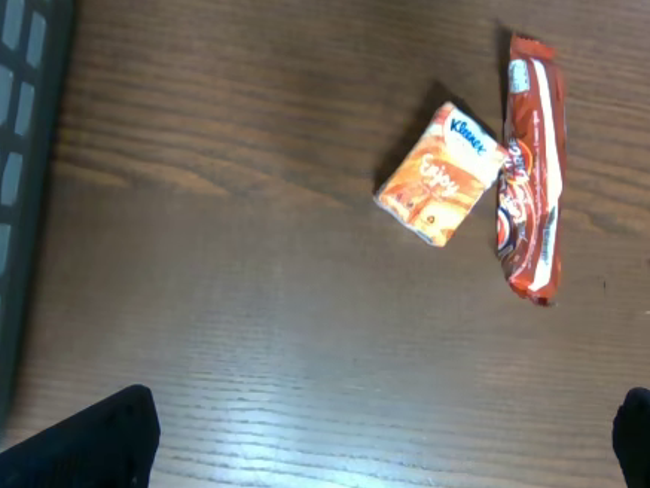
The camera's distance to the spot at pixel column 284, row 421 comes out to 308 mm.
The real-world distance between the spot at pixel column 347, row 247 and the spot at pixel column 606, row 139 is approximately 194 mm.
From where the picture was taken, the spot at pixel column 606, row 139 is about 312 mm away.
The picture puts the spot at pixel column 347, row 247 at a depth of 311 mm.
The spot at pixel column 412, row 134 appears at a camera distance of 312 mm.
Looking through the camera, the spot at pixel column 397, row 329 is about 309 mm away.
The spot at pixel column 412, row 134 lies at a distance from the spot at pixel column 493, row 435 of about 205 mm.
